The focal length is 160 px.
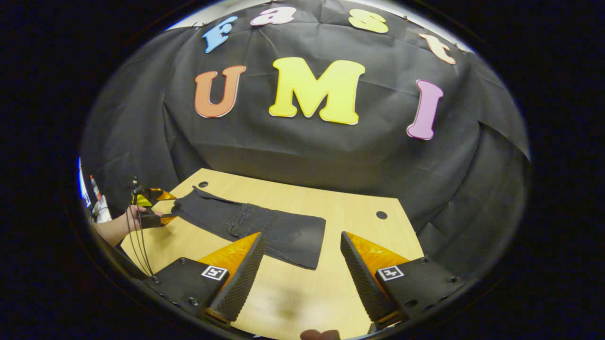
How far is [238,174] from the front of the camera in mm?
716

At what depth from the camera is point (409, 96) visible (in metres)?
0.427

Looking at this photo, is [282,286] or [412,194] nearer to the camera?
[282,286]

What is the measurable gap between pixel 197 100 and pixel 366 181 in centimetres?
90.5

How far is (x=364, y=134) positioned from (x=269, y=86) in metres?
0.439

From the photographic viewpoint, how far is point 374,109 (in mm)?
489

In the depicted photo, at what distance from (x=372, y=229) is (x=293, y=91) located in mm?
663

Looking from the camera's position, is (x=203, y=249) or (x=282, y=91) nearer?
(x=203, y=249)

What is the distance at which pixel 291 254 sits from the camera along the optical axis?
364 mm

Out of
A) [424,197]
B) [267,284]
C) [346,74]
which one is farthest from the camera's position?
[424,197]

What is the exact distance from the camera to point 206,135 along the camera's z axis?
0.590 meters

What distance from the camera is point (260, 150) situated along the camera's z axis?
2.094 feet

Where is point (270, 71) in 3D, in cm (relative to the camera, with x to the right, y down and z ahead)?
(-13.4, -47.5, 47.2)

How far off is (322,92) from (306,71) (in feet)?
0.403

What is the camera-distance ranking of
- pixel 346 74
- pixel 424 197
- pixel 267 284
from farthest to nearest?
pixel 424 197
pixel 346 74
pixel 267 284

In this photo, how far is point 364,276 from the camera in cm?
7.0

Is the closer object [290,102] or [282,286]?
[282,286]

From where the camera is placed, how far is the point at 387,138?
1.743 feet

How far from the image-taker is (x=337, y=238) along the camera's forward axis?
443mm

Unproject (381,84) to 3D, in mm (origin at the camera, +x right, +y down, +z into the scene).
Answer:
(304, -393, 433)

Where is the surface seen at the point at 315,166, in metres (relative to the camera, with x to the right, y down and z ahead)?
(0.053, -0.035, 0.638)

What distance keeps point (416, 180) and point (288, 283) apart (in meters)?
0.727

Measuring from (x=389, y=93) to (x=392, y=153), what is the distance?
288 millimetres
